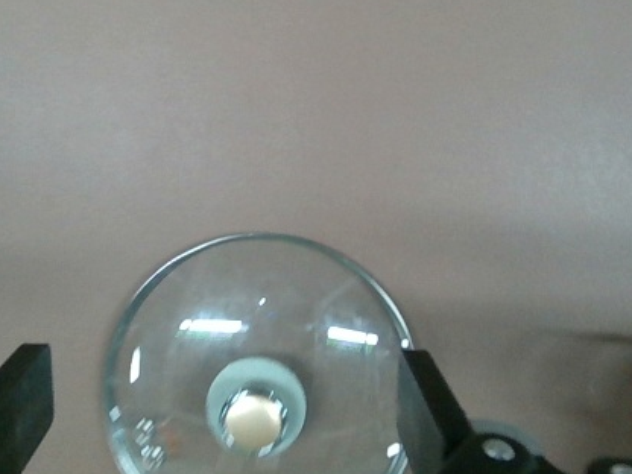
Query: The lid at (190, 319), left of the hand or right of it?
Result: Left.
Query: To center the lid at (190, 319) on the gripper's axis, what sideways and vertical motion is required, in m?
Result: Left: 0.046 m, then down: 0.087 m.
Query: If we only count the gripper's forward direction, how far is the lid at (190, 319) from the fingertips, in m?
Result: About 0.282 m.
